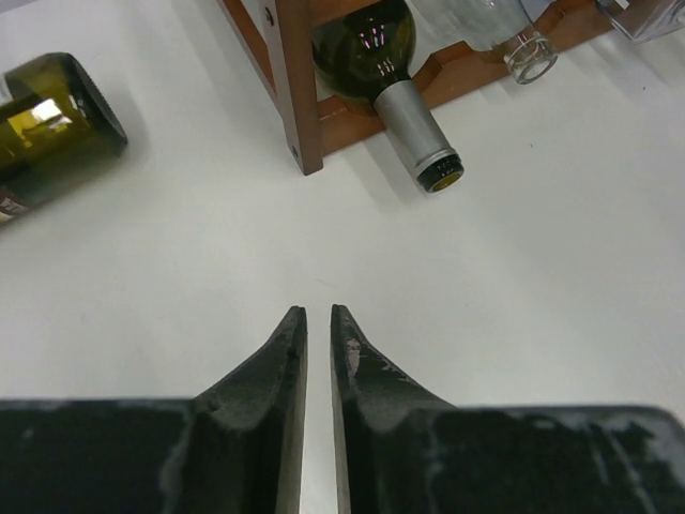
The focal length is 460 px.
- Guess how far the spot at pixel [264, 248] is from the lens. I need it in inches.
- 11.8 inches
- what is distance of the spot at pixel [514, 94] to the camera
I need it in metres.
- 0.343 metres
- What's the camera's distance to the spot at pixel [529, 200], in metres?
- 0.311 metres
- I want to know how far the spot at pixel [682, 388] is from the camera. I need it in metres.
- 0.266 metres
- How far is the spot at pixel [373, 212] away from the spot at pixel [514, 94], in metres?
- 0.142 metres
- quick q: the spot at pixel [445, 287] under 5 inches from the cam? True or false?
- false
